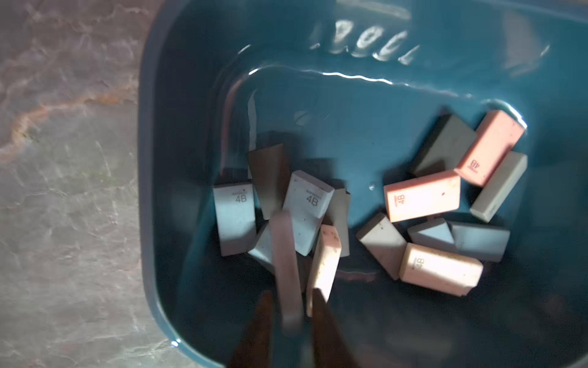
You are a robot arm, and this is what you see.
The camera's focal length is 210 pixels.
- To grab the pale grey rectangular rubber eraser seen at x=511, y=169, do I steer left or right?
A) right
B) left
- A)
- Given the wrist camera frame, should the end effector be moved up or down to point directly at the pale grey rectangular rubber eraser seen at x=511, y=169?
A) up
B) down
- A)
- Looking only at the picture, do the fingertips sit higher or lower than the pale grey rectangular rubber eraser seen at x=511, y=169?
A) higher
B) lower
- B)
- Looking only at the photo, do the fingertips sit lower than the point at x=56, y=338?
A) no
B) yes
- A)
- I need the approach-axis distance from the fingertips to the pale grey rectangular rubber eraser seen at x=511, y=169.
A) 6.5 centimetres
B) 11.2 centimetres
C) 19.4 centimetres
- A)
